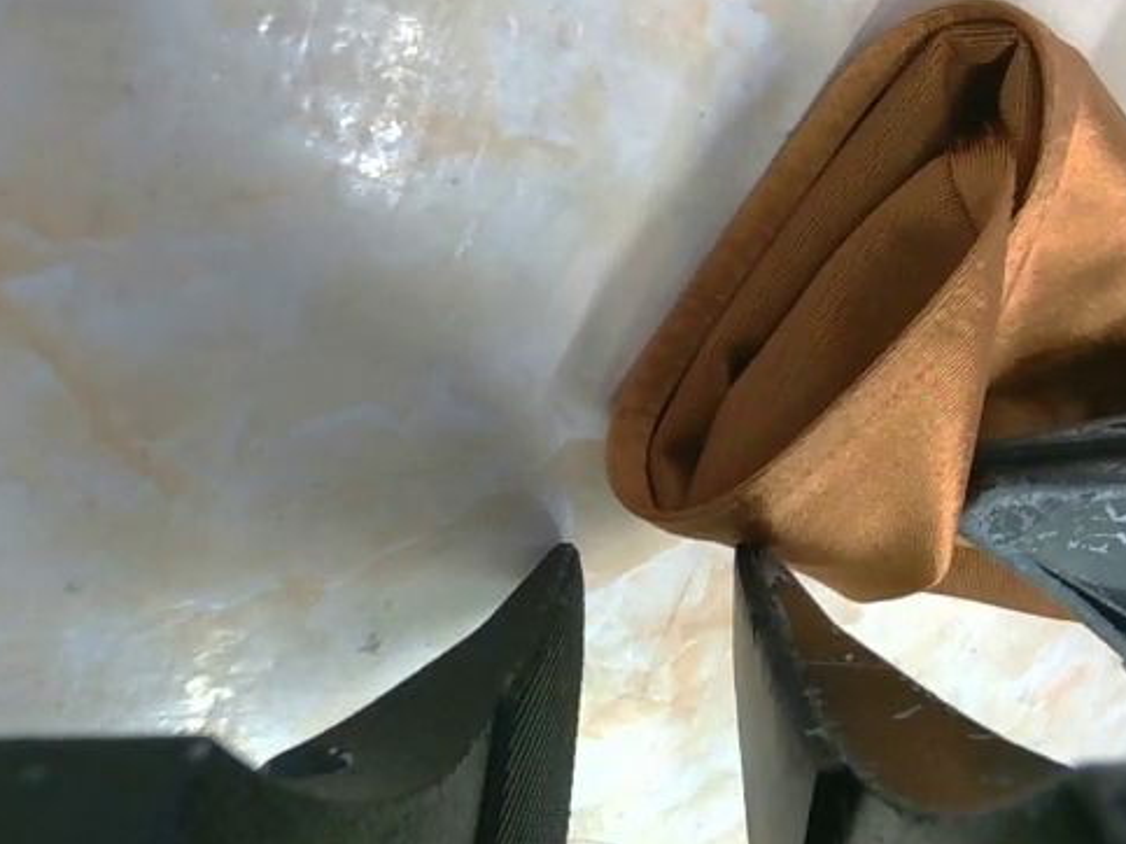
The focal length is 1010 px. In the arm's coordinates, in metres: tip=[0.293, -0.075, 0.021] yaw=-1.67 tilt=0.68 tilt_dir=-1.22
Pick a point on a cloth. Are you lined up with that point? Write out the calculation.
Cloth: at (966, 285)
Spot straight below the gripper: (621, 535)
Offset right in the image: about 0.032 m
Offset up in the image: about 0.045 m
Image right, in the arm's axes = (cos(yaw), sin(yaw)) = (cos(-1.67), sin(-1.67)) = (-0.099, -0.995)
Image up, in the arm's axes = (-sin(yaw), cos(yaw)) = (0.995, -0.099)
Move = offset right * image right + offset up * image up = 0.032 * (-0.099, -0.995) + 0.045 * (0.995, -0.099) = (0.042, -0.036) m
Target = tip + move = (0.293, -0.075) + (0.042, -0.036) = (0.335, -0.111) m
Length of the move = sqrt(0.042^2 + (-0.036)^2) = 0.055 m
Lined up (within 0.02 m)? 0.055 >= 0.02, so no
